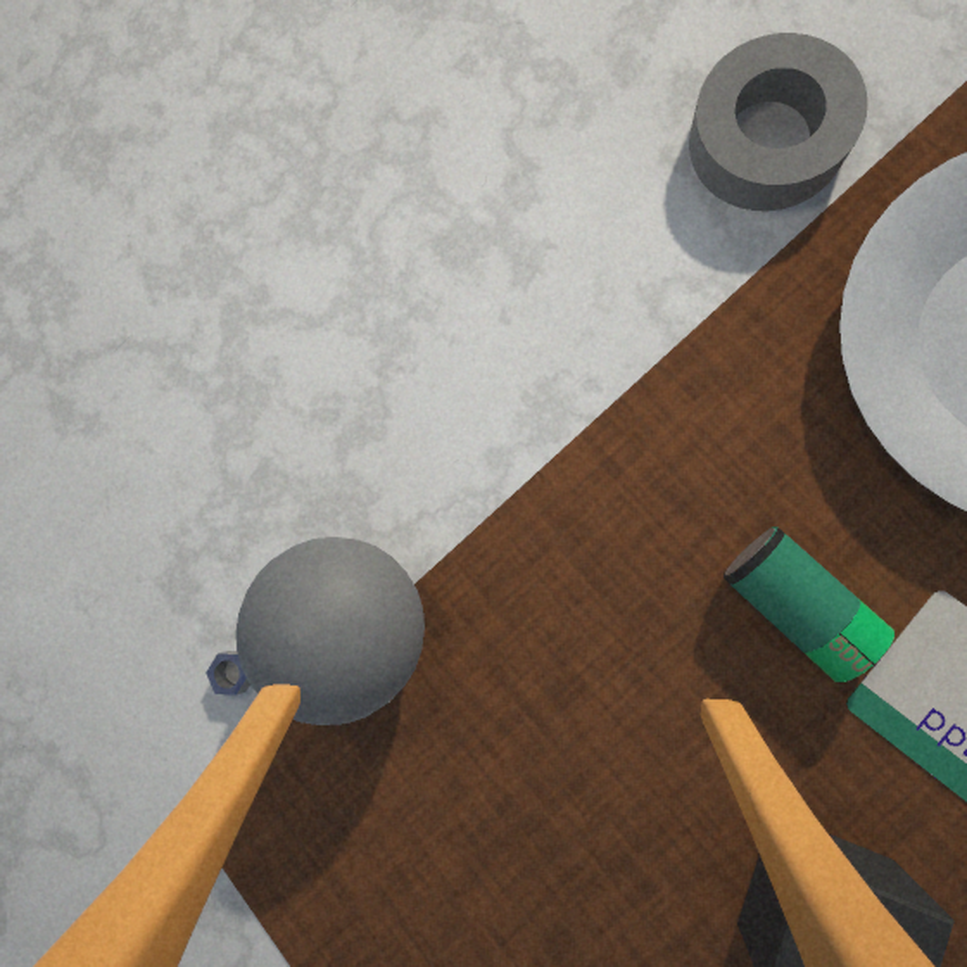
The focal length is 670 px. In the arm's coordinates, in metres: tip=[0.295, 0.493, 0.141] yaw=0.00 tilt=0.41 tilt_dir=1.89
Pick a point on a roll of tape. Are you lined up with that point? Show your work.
Roll of tape: at (795, 85)
Spot straight below the gripper: (550, 622)
Error right in the picture ≈ 0.091 m
Error up in the picture ≈ 0.207 m
Picture right, in the arm's axes = (cos(yaw), sin(yaw)) = (cos(0.00), sin(0.00)) = (1.000, 0.000)
Picture up, in the arm's axes = (-sin(yaw), cos(yaw)) = (0.000, 1.000)
Move = error right × picture right + error up × picture up = 0.091 × (1.000, 0.000) + 0.207 × (0.000, 1.000) = (0.091, 0.207) m
Goal = tip + move = (0.295, 0.493) + (0.091, 0.207) = (0.386, 0.700) m
Length of the move = √(0.091² + 0.207²) = 0.226 m
Lined up (within 0.02 m)? 0.226 ≥ 0.02, so no
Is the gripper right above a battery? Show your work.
Battery: at (810, 606)
Spot straight below the gripper: (550, 622)
Error right in the picture ≈ 0.087 m
Error up in the picture ≈ 0.011 m
Picture right, in the arm's axes = (cos(yaw), sin(yaw)) = (cos(0.00), sin(0.00)) = (1.000, 0.000)
Picture up, in the arm's axes = (-sin(yaw), cos(yaw)) = (0.000, 1.000)
Move = error right × picture right + error up × picture up = 0.087 × (1.000, 0.000) + 0.011 × (0.000, 1.000) = (0.087, 0.011) m
Goal = tip + move = (0.295, 0.493) + (0.087, 0.011) = (0.382, 0.504) m
Length of the move = √(0.087² + 0.011²) = 0.088 m
Lined up (within 0.02 m)? 0.088 ≥ 0.02, so no
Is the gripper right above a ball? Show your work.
Ball: at (332, 629)
Spot straight below the gripper: (550, 622)
Error right in the picture ≈ -0.063 m
Error up in the picture ≈ 0.002 m
Picture right, in the arm's axes = (cos(yaw), sin(yaw)) = (cos(0.00), sin(0.00)) = (1.000, 0.000)
Picture up, in the arm's axes = (-sin(yaw), cos(yaw)) = (0.000, 1.000)
Move = error right × picture right + error up × picture up = -0.063 × (1.000, 0.000) + 0.002 × (0.000, 1.000) = (-0.063, 0.002) m
Goal = tip + move = (0.295, 0.493) + (-0.063, 0.002) = (0.232, 0.495) m
Length of the move = √((-0.063)² + 0.002²) = 0.063 m
Lined up (within 0.02 m)? 0.063 ≥ 0.02, so no
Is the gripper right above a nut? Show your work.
Nut: at (221, 679)
Spot straight below the gripper: (550, 622)
Error right in the picture ≈ -0.134 m
Error up in the picture ≈ -0.028 m
Picture right, in the arm's axes = (cos(yaw), sin(yaw)) = (cos(0.00), sin(0.00)) = (1.000, 0.000)
Picture up, in the arm's axes = (-sin(yaw), cos(yaw)) = (0.000, 1.000)
Move = error right × picture right + error up × picture up = -0.134 × (1.000, 0.000) + (-0.028) × (0.000, 1.000) = (-0.134, -0.028) m
Goal = tip + move = (0.295, 0.493) + (-0.134, -0.028) = (0.161, 0.465) m
Length of the move = √((-0.134)² + (-0.028)²) = 0.137 m
Lined up (within 0.02 m)? 0.137 ≥ 0.02, so no
